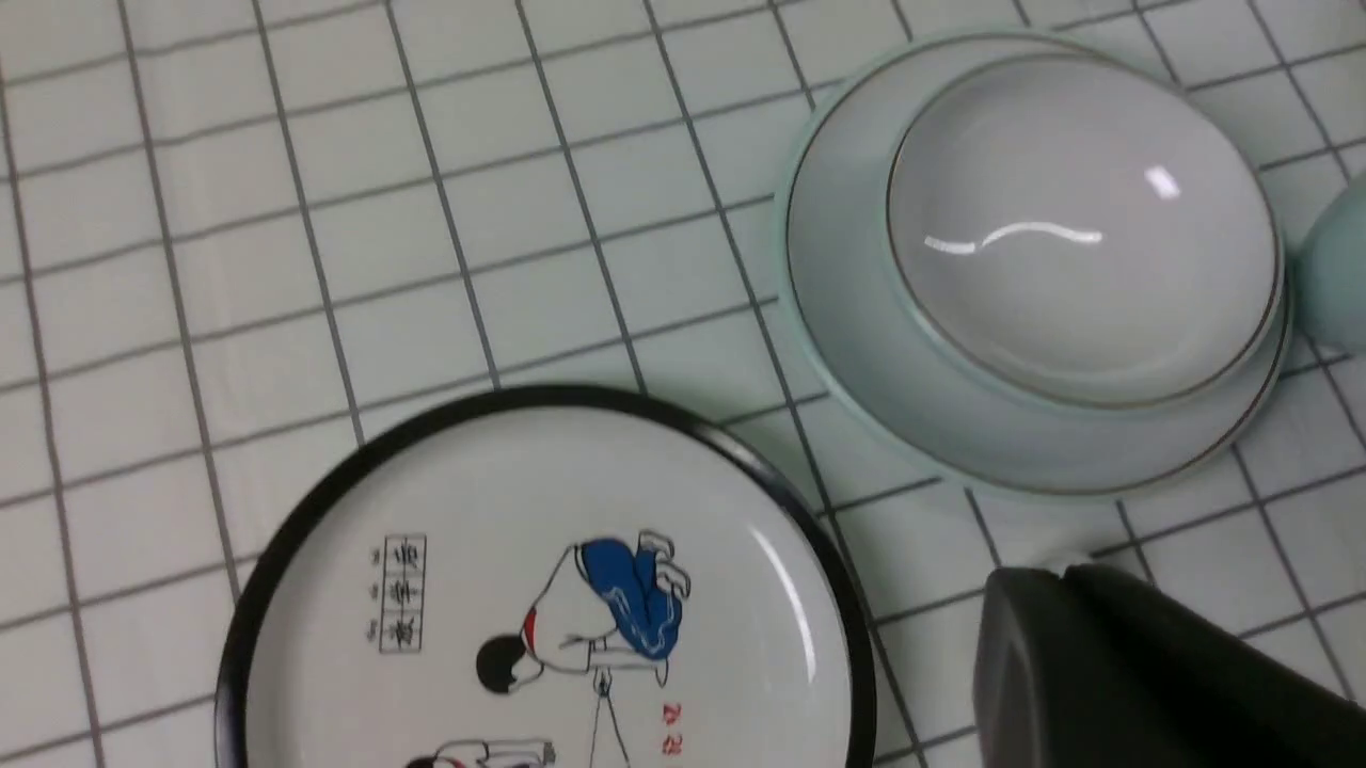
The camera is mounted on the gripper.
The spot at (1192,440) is 1.6 centimeters above the table.
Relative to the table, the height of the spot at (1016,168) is 2.4 centimeters.
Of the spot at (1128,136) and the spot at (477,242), the spot at (1128,136) is higher.
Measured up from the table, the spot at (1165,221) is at 3.1 centimeters.
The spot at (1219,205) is 4.2 centimeters above the table.
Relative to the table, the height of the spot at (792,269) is 1.7 centimeters.
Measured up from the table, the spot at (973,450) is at 1.5 centimeters.
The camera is 31.5 centimeters above the table.
